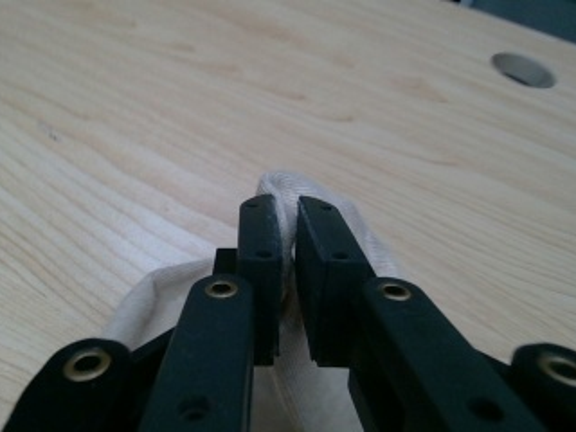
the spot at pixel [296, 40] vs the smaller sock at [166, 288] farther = The spot at pixel [296, 40]
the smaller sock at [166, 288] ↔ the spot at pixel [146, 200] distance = 4.7 cm
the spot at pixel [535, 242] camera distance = 20.5 cm
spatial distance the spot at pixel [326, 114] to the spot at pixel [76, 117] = 14.2 cm
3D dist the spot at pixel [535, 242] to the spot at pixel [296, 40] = 20.3 cm
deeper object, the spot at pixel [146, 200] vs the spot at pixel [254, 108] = The spot at pixel [254, 108]
